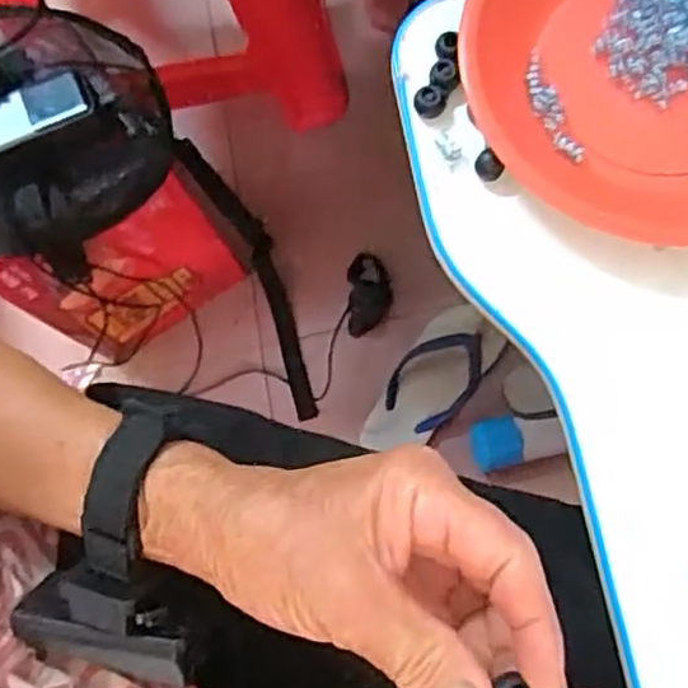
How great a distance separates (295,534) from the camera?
26.7cm

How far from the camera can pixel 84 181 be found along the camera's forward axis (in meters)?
0.74

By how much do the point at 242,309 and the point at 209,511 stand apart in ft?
2.53

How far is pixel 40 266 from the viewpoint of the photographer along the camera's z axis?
771mm

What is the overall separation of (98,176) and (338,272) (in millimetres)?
377

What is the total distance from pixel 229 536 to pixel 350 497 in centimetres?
4.2

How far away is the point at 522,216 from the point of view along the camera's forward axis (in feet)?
1.27

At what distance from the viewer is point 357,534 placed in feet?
0.86

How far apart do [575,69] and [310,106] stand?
0.67 metres

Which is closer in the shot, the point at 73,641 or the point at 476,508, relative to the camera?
the point at 476,508

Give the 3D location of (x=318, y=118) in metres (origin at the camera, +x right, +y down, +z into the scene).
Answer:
(-0.032, -0.290, 1.042)

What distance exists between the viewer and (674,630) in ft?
1.10

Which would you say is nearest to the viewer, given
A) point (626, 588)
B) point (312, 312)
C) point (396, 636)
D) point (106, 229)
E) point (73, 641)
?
point (396, 636)

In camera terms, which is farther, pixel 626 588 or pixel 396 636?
pixel 626 588

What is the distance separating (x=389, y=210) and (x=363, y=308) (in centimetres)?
15.4

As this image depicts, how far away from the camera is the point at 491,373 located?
97.8 centimetres

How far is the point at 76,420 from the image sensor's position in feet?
1.08

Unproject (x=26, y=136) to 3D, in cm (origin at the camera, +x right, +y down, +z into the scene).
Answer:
(-27.5, -18.0, 72.6)

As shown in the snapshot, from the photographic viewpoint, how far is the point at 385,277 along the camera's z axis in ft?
3.31

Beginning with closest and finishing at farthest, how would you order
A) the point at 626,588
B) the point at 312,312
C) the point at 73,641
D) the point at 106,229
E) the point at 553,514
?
the point at 73,641
the point at 626,588
the point at 553,514
the point at 106,229
the point at 312,312

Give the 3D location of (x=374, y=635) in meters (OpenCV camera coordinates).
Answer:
(0.010, 0.091, 0.255)

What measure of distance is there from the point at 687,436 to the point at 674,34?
0.20 meters

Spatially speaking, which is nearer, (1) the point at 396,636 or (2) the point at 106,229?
(1) the point at 396,636
